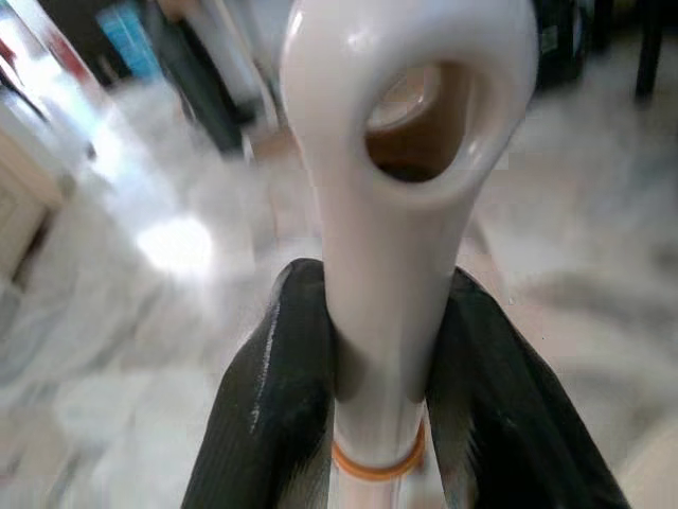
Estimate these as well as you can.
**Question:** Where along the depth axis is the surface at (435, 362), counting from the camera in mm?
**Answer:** approximately 81 mm

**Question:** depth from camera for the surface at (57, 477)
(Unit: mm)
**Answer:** approximately 1012 mm

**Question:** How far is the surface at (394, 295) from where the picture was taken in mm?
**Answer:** approximately 65 mm

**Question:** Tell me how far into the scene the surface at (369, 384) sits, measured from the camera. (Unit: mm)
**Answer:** approximately 80 mm

